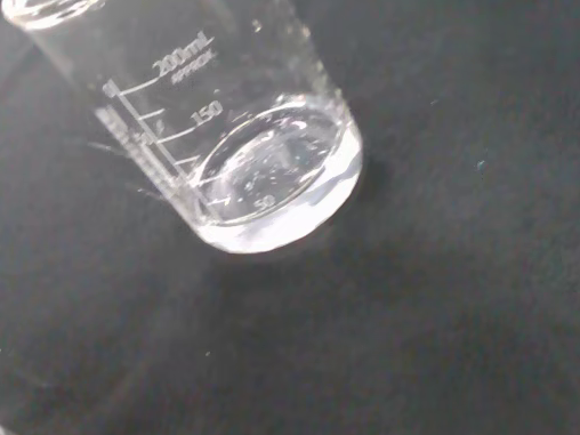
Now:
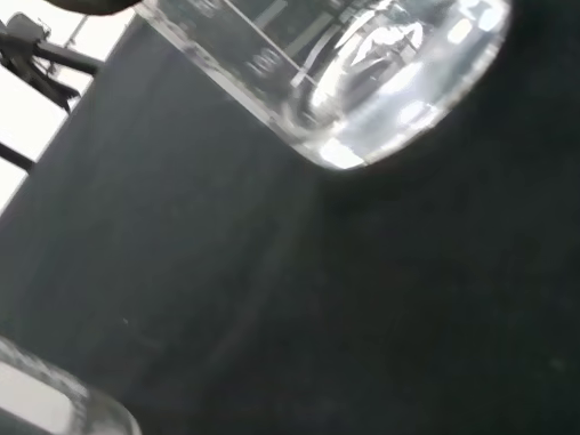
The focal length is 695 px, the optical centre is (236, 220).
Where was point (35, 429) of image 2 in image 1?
out of view
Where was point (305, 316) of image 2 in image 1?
[197, 380]
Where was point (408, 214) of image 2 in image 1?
[284, 311]
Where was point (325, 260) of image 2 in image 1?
[214, 334]
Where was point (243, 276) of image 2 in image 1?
[133, 331]
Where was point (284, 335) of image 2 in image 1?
[179, 393]
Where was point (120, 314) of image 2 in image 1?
out of view
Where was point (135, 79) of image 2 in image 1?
out of view
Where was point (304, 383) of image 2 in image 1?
out of view
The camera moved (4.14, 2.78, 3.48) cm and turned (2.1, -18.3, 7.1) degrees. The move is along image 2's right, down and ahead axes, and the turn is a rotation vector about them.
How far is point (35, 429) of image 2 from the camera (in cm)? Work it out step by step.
Same point in image 1: out of view, so can't triangulate
Estimated depth ≈ 14.2 cm
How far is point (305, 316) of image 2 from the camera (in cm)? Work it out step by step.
Same point in image 1: (197, 380)
Lens distortion: small
Without the rotation = (197, 380) rotated by (-2.1, 18.3, -7.1) degrees = (447, 404)
Disparity in x = 447 − 305 = 142 px
Pixels from centre = 447 − 236 = 211 px
Depth = (focal length × move right − pixels from centre × move ahead) / disparity = (695 × 4.14 − 211 × 3.48) / 142 = (2877.3 − 734.28) / 142 = 2143.02 / 142 = 15.1 cm
